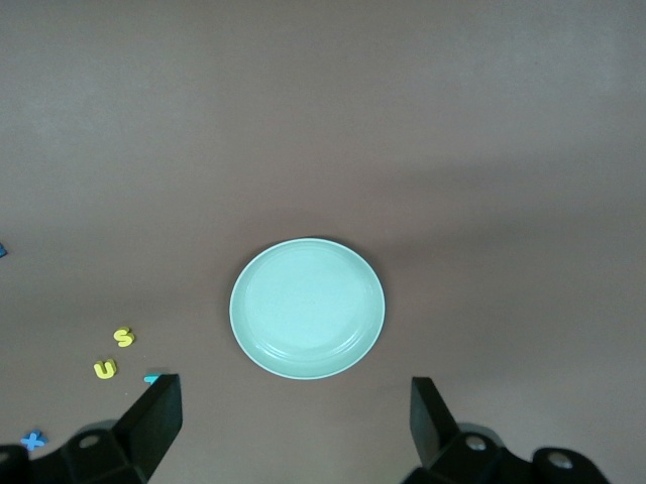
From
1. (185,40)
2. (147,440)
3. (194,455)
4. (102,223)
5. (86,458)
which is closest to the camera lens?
(86,458)

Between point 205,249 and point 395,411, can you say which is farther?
point 395,411

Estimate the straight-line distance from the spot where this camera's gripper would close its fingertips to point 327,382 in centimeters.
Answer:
42.0

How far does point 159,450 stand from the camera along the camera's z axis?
0.130m

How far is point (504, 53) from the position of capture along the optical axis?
1.479 ft

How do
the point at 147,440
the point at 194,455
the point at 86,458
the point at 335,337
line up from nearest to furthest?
the point at 86,458 → the point at 147,440 → the point at 335,337 → the point at 194,455

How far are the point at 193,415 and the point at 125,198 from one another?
12.67 inches

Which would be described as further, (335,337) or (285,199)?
(335,337)

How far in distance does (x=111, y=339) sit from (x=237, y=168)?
287mm

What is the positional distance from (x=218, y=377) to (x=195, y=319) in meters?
0.095

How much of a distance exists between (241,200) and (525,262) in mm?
385

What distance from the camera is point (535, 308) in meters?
0.549

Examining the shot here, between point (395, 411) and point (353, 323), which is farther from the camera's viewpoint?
point (395, 411)

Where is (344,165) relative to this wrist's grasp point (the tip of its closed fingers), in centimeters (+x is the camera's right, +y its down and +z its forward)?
(3.4, -15.4, 31.0)

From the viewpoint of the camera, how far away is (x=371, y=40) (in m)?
0.437

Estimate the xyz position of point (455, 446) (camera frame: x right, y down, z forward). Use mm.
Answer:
(35, 54, 104)

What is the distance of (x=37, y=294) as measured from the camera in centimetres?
49.2

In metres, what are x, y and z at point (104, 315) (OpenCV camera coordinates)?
(-0.289, 0.094, 0.507)

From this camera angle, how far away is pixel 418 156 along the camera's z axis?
477 mm

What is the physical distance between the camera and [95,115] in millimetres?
438

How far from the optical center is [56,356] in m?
0.518

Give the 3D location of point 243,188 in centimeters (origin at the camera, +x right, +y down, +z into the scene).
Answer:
(-9.9, -6.7, 47.3)

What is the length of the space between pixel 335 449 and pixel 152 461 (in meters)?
0.535

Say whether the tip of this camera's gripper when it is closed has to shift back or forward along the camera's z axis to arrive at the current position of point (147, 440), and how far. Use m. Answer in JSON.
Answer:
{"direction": "back", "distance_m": 0.043}

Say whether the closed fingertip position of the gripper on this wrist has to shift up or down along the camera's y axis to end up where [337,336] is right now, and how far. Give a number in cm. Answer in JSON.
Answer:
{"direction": "down", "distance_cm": 6.7}

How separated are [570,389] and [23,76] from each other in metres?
0.833

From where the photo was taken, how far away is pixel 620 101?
476 millimetres
